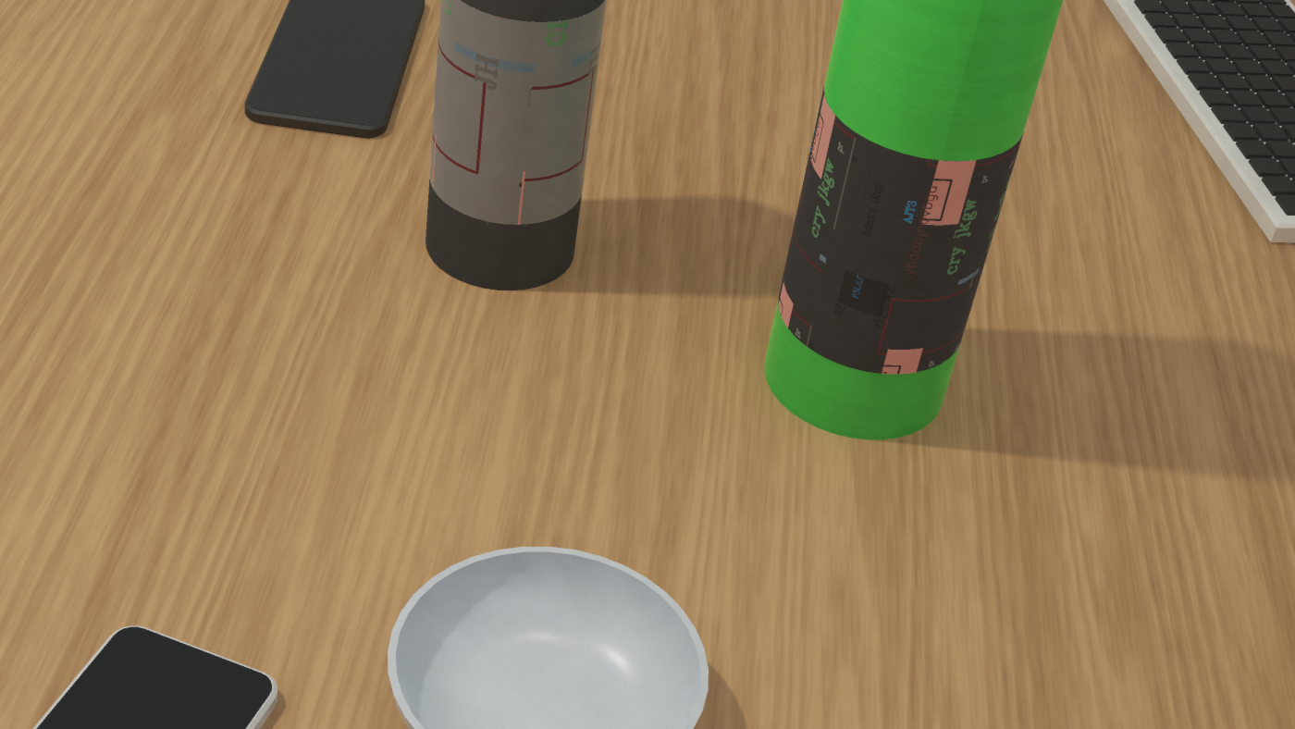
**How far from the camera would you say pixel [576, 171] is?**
From where the picture was taken, pixel [576, 171] is about 89.7 cm away.

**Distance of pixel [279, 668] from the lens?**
Pixel [279, 668] sits 71.4 cm from the camera.

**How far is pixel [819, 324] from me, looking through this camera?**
In camera coordinates, pixel [819, 324] has a depth of 83.7 cm.

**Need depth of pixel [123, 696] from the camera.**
Pixel [123, 696] appears at a camera distance of 68.4 cm.

